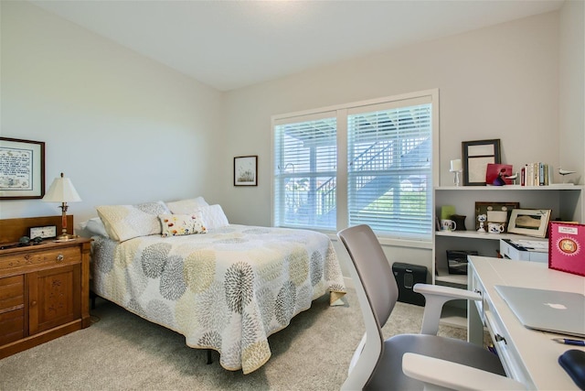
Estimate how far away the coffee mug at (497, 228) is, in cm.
231.4
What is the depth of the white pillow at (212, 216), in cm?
316.4
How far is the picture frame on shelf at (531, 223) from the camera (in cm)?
221.5
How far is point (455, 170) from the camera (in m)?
2.410
